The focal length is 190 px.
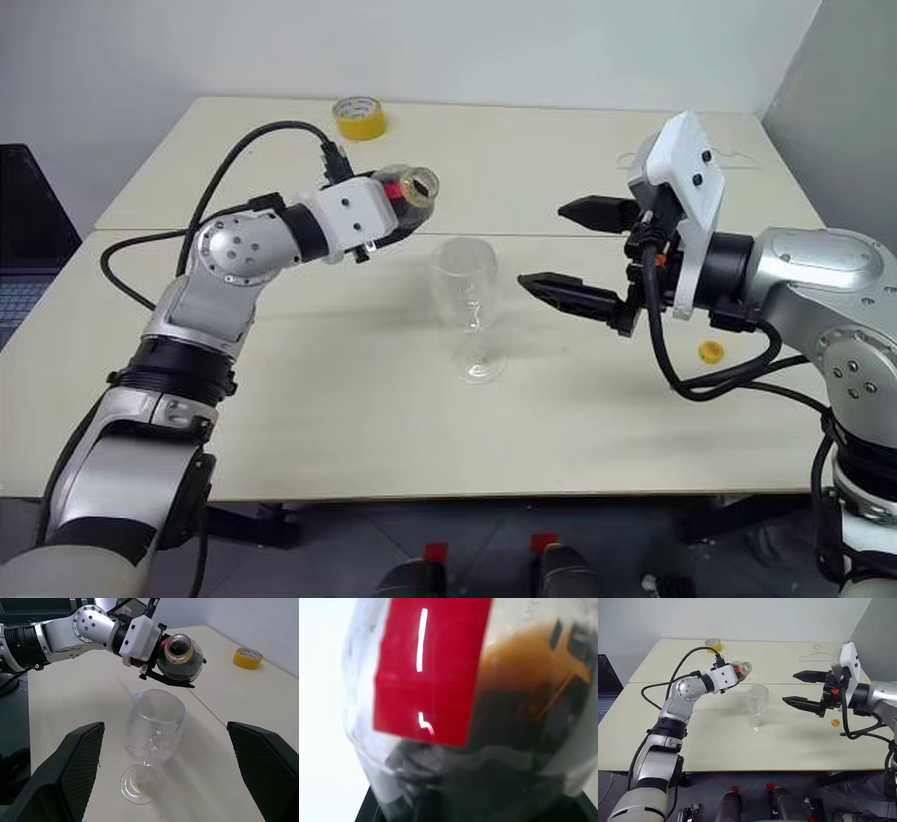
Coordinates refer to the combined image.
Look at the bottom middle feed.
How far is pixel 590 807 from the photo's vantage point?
6.0 cm

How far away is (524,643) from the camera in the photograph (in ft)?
0.543

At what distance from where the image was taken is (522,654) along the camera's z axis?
6.42 inches

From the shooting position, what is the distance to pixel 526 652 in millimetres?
164

